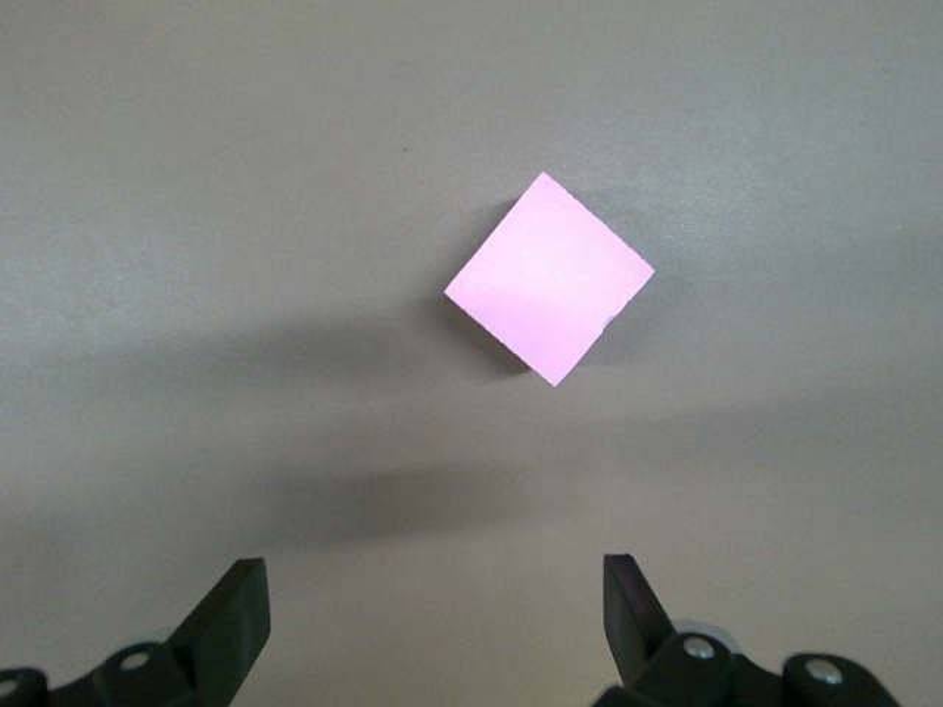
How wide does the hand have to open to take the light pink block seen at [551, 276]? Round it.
6 cm
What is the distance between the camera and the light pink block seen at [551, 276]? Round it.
23 cm
